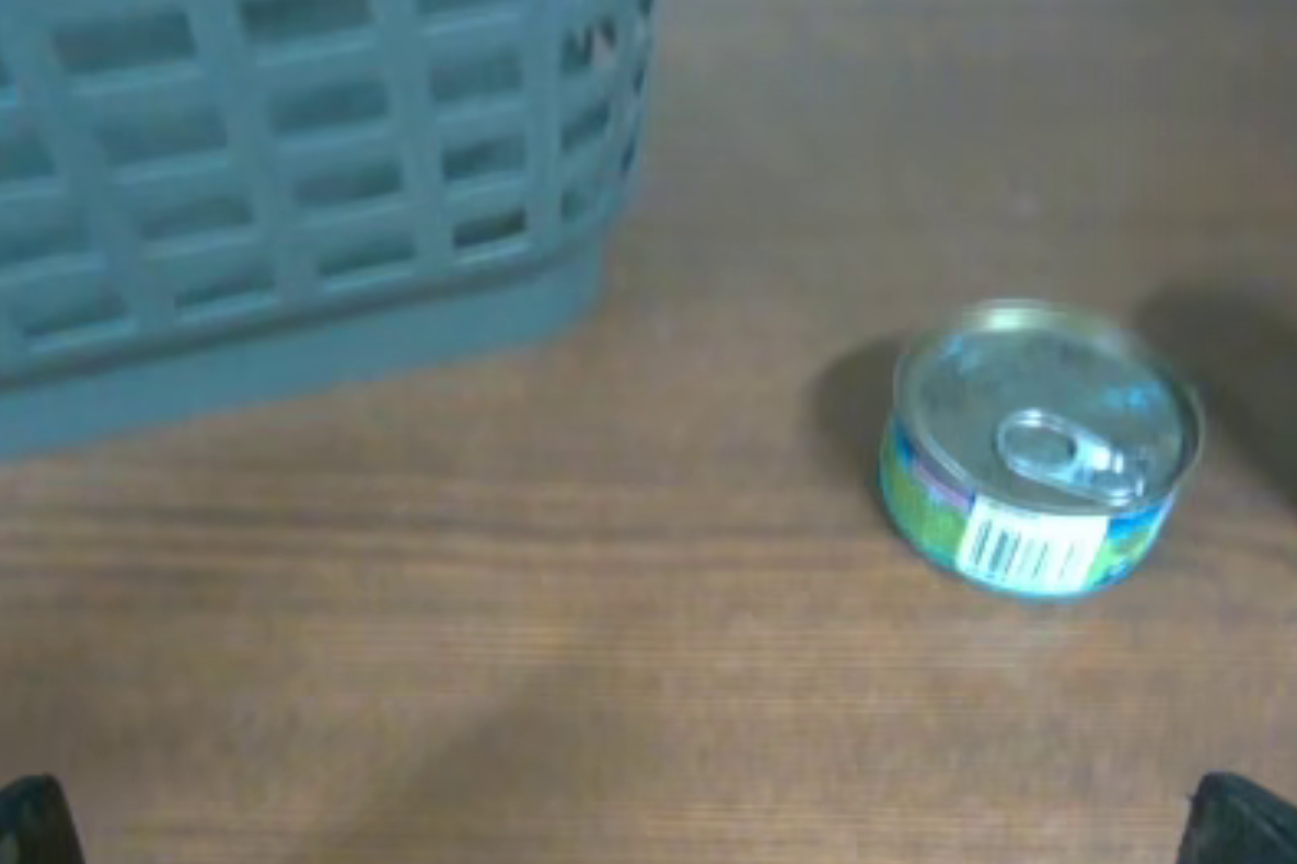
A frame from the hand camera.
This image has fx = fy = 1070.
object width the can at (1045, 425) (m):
0.070
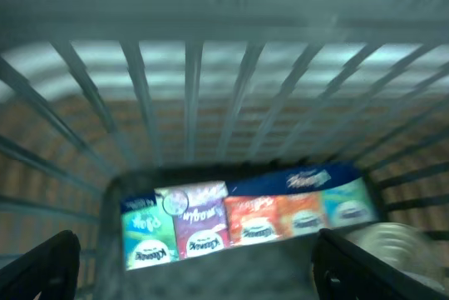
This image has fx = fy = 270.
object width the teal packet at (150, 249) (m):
0.051
